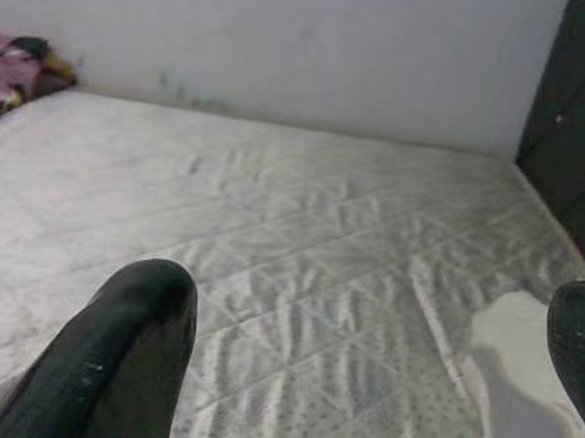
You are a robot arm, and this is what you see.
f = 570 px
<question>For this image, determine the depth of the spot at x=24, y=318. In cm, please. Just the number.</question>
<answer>66.6</answer>
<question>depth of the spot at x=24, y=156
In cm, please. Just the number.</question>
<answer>102.2</answer>
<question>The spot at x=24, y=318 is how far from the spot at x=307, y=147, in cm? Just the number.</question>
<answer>71.3</answer>
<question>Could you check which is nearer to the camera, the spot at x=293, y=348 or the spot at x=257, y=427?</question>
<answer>spot at x=257, y=427</answer>
